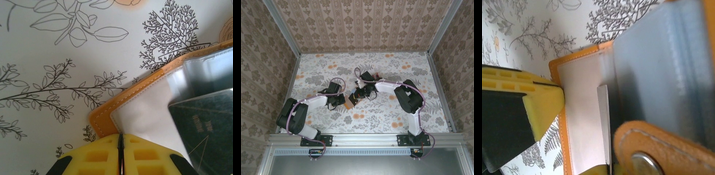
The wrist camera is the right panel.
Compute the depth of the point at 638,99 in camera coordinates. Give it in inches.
3
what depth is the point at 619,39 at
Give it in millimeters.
101
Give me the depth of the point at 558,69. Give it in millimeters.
161
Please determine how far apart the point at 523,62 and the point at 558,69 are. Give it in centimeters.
6
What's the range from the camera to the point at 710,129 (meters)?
0.06
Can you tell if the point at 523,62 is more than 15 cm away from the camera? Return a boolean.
True
